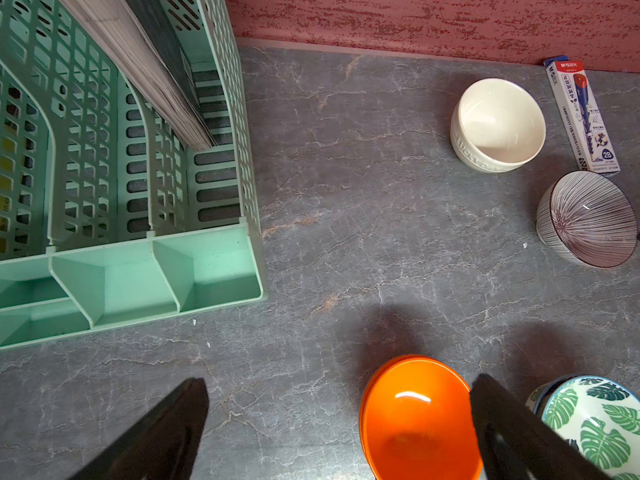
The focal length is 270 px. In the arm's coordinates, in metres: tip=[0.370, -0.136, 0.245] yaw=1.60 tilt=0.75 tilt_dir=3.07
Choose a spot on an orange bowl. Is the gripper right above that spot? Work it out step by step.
Orange bowl: at (417, 433)
Where the gripper would land: (318, 338)
Error right in the image ≈ 0.104 m
Error up in the image ≈ -0.086 m
Image right, in the arm's axes = (cos(yaw), sin(yaw)) = (cos(1.60), sin(1.60)) = (-0.029, 1.000)
Image up, in the arm's axes = (-sin(yaw), cos(yaw)) = (-1.000, -0.029)
Move = error right · image right + error up · image up = 0.104 · (-0.029, 1.000) + (-0.086) · (-1.000, -0.029) = (0.083, 0.106) m
Goal = tip + move = (0.370, -0.136) + (0.083, 0.106) = (0.453, -0.030) m
Length of the move = √(0.083² + 0.106²) = 0.135 m
Lined up (within 0.02 m)? 0.135 ≥ 0.02, so no
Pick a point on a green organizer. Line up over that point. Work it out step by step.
Green organizer: at (105, 231)
Where the gripper would land: (318, 338)
Error right in the image ≈ -0.237 m
Error up in the image ≈ 0.107 m
Image right, in the arm's axes = (cos(yaw), sin(yaw)) = (cos(1.60), sin(1.60)) = (-0.029, 1.000)
Image up, in the arm's axes = (-sin(yaw), cos(yaw)) = (-1.000, -0.029)
Move = error right · image right + error up · image up = -0.237 · (-0.029, 1.000) + 0.107 · (-1.000, -0.029) = (-0.100, -0.240) m
Goal = tip + move = (0.370, -0.136) + (-0.100, -0.240) = (0.270, -0.376) m
Length of the move = √((-0.100)² + (-0.240)²) = 0.260 m
Lined up already (within 0.02 m)? 0.260 ≥ 0.02, so no
